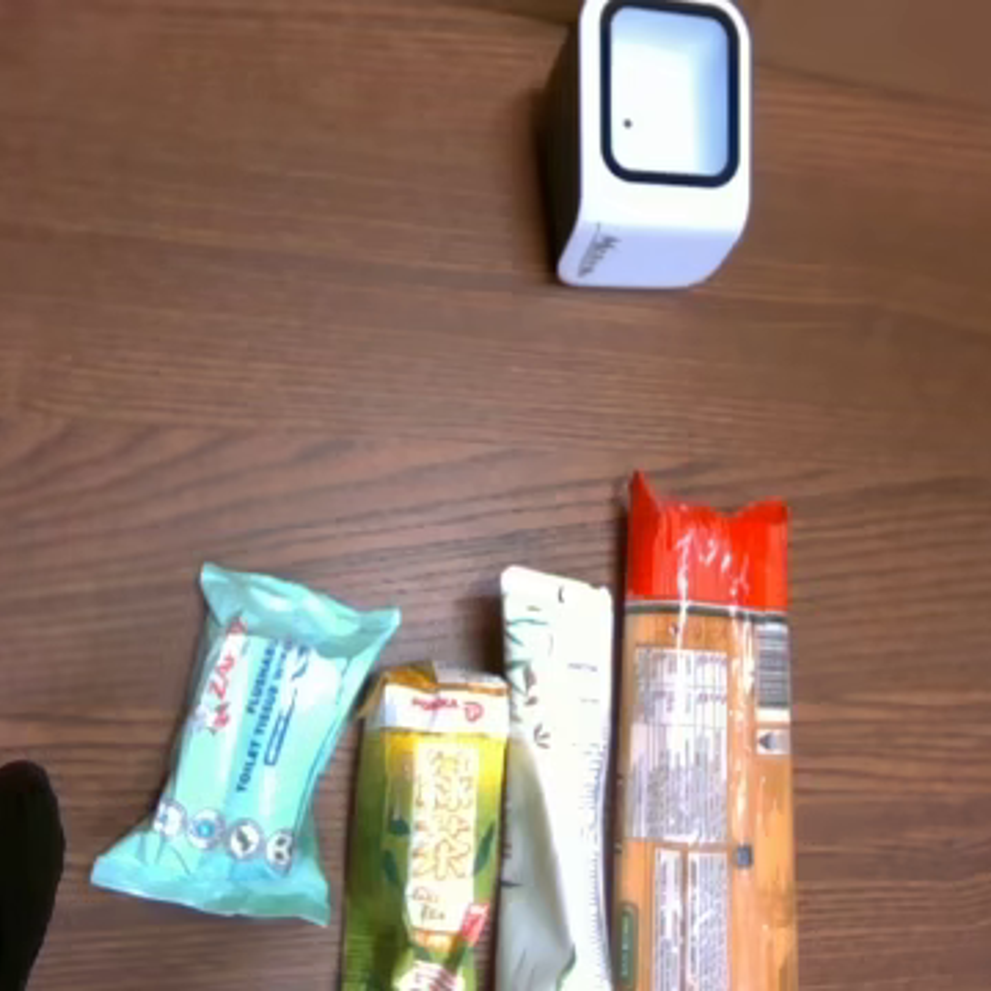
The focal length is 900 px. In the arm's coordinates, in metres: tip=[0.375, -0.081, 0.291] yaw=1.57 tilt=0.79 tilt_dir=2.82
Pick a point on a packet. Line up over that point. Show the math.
Packet: at (221, 854)
Where the gripper would land: (299, 769)
Offset right in the picture ~ -0.026 m
Offset up in the picture ~ -0.031 m
Picture right, in the arm's axes = (cos(yaw), sin(yaw)) = (cos(1.57), sin(1.57)) = (0.001, 1.000)
Picture up, in the arm's axes = (-sin(yaw), cos(yaw)) = (-1.000, 0.001)
Move = offset right * picture right + offset up * picture up = -0.026 * (0.001, 1.000) + (-0.031) * (-1.000, 0.001) = (0.031, -0.026) m
Target = tip + move = (0.375, -0.081) + (0.031, -0.026) = (0.406, -0.107) m
Length of the move = sqrt(0.031**2 + (-0.026)**2) = 0.040 m
Lined up before the move (within 0.02 m)? 0.040 >= 0.02, so no
